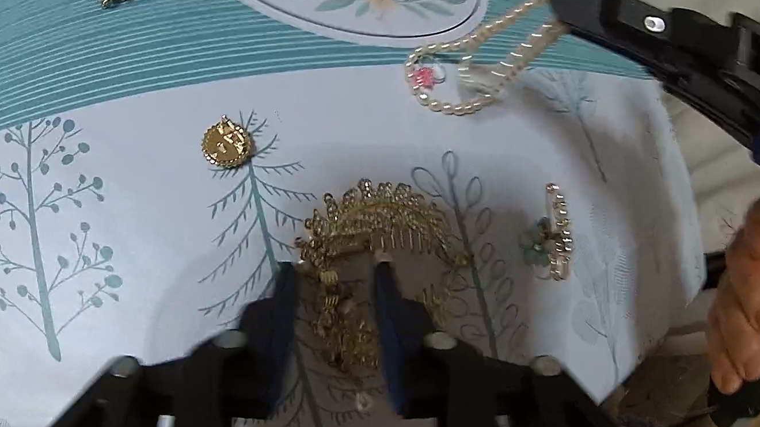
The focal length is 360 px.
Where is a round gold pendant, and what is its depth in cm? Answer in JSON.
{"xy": [228, 143], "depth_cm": 13.4}
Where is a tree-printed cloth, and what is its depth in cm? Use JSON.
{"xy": [101, 117], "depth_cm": 13.0}
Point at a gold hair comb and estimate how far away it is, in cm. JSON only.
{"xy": [377, 232], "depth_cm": 14.0}
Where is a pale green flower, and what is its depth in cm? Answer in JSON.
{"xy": [553, 235], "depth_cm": 14.8}
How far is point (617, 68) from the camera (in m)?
0.24
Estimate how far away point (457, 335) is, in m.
0.14
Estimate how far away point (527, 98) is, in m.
0.19
